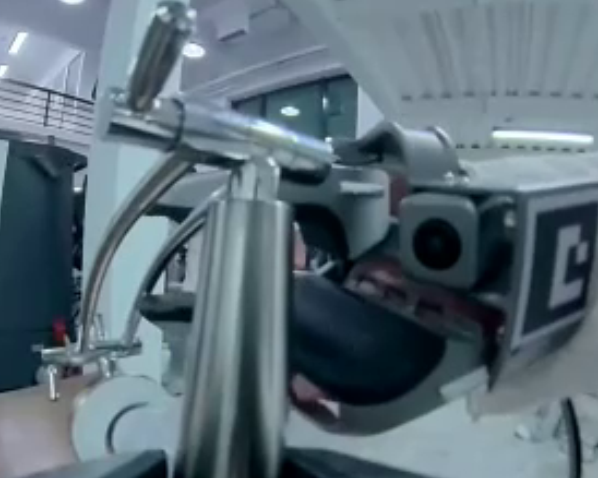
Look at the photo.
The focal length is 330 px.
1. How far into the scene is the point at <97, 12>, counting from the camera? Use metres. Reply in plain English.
From the lens, the point at <97, 12> is about 3.830 metres away.
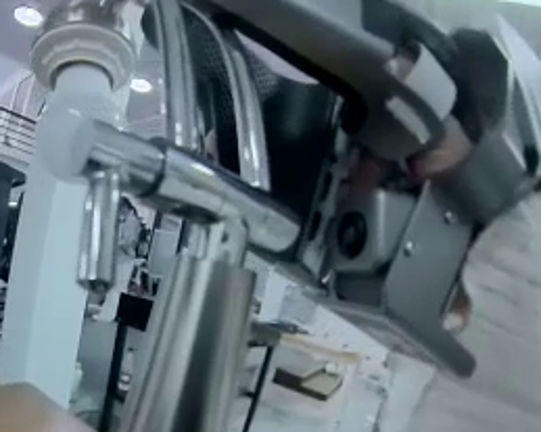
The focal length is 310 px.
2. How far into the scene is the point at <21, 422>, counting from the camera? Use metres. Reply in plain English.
From the lens, the point at <21, 422> is about 0.227 metres away.
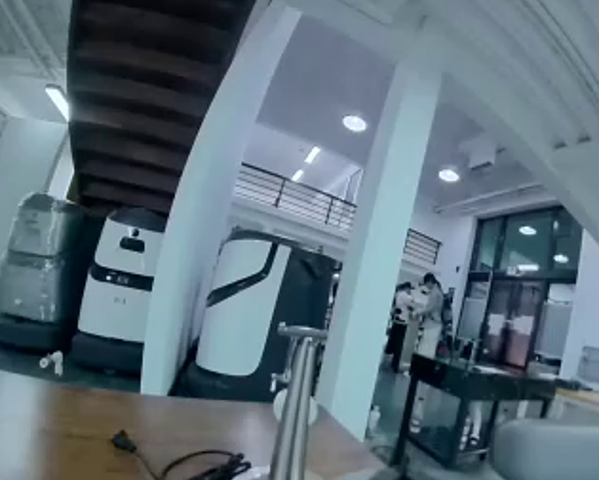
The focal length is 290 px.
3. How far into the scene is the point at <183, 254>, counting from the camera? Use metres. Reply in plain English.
From the lens, the point at <183, 254> is about 1.303 metres away.
